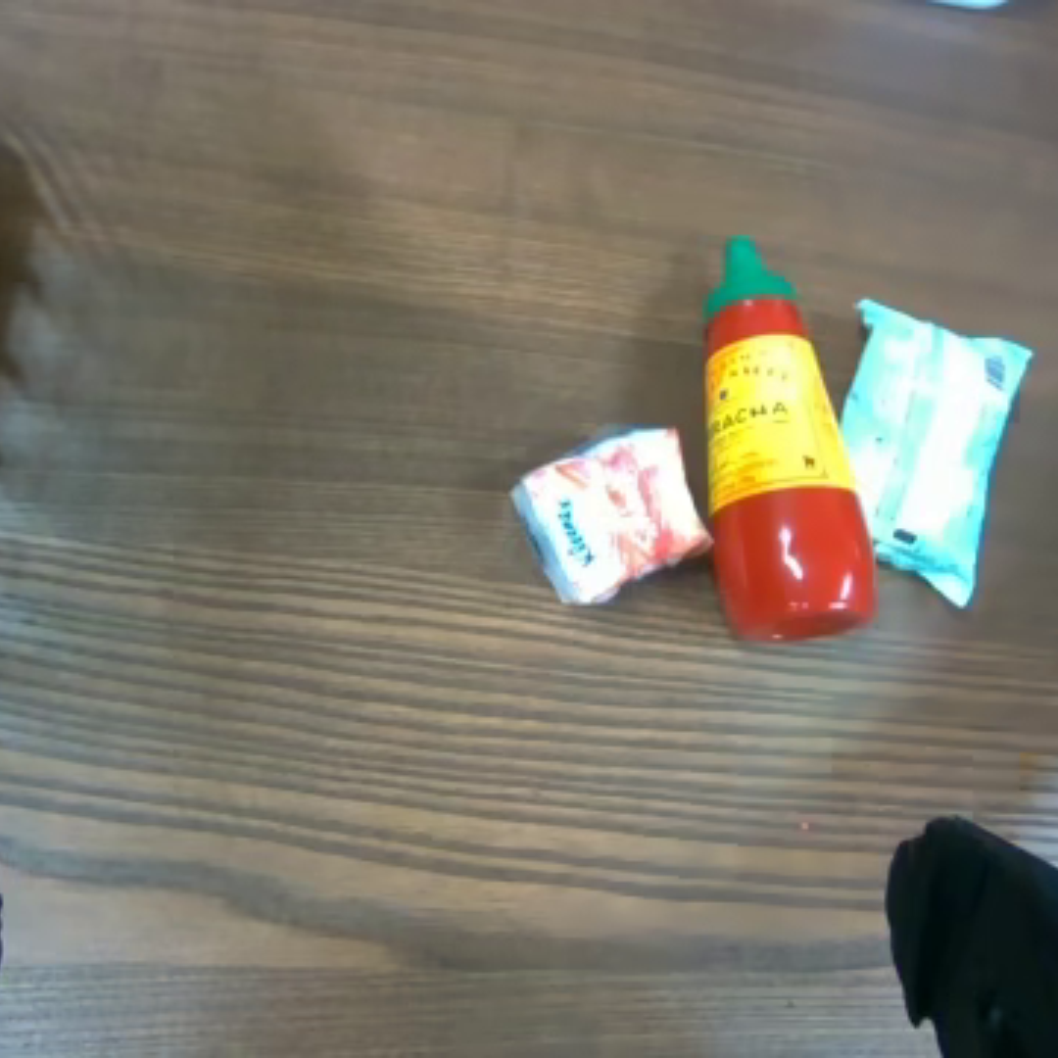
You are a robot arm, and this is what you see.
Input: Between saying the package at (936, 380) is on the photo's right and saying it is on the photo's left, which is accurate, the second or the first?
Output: The first.
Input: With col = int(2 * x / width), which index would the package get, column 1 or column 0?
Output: Column 1.
